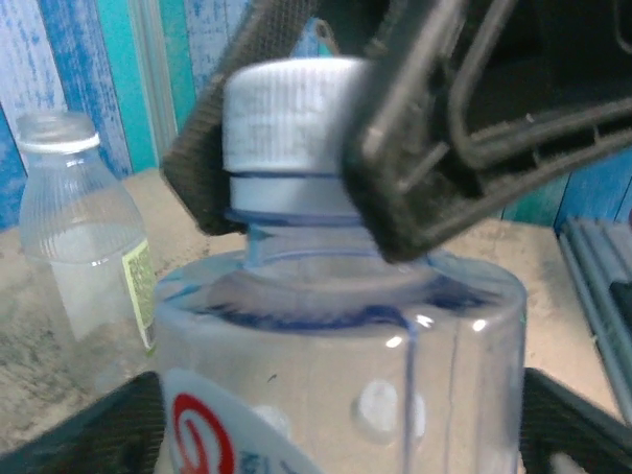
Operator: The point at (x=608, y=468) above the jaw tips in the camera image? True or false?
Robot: False.
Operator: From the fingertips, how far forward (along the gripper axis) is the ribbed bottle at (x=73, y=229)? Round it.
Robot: Around 15 cm to go.
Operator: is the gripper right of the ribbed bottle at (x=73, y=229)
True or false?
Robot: True
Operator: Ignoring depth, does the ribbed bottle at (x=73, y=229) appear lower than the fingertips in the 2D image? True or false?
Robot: False.
